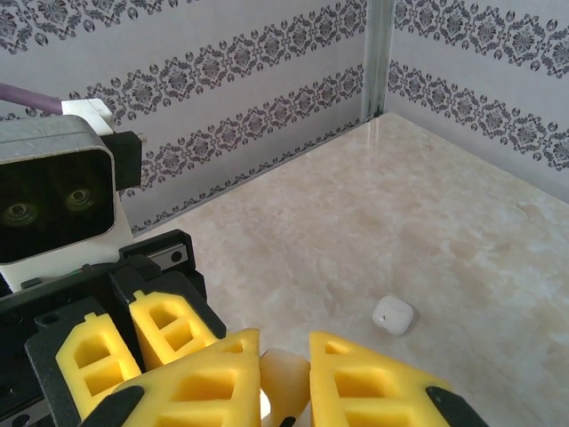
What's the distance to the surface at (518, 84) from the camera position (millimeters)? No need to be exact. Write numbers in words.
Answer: five hundred fifty-three millimetres
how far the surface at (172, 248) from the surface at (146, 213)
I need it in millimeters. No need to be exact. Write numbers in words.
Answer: five hundred forty-four millimetres
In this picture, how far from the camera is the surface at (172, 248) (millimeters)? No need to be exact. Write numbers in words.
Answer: one hundred seventy-six millimetres
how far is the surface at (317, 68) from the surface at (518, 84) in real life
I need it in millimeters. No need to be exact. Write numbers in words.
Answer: three hundred fifty-six millimetres
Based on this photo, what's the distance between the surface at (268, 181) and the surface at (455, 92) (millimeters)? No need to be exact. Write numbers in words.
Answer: three hundred ninety-one millimetres
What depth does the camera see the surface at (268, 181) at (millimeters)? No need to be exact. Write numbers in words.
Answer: six hundred eighty millimetres
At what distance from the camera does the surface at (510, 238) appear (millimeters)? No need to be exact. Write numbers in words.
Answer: five hundred twenty millimetres
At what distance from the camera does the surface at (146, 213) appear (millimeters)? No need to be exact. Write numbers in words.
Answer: six hundred seventy-seven millimetres
